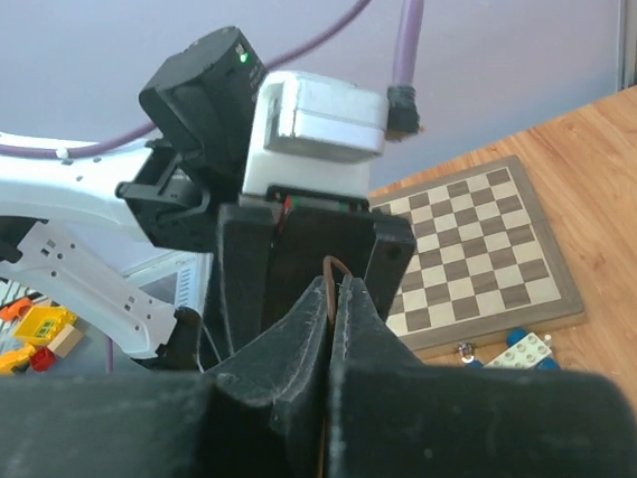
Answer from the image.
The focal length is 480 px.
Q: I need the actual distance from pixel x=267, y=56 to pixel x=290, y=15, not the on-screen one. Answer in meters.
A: Somewhere around 0.07m.
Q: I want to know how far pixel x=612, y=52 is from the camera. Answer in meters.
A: I'd say 0.73m.
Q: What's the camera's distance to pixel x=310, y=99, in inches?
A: I'd say 7in.
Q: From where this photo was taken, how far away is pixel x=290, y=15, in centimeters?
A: 66cm or so.
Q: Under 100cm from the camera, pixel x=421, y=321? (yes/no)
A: Yes.
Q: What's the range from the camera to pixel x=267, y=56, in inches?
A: It's 27in away.
